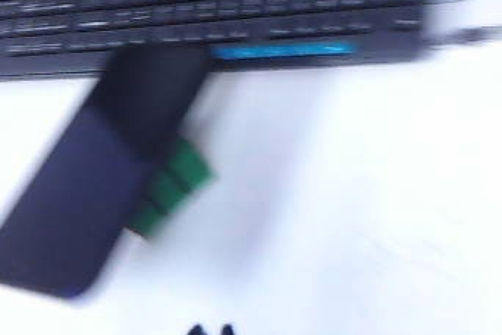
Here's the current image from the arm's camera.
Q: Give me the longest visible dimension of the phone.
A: I'd put the phone at 163 millimeters.
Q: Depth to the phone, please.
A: Around 369 millimeters.
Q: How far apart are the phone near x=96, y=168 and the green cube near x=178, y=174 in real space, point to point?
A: Somewhere around 52 millimeters.
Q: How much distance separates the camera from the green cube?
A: I'd say 400 millimeters.
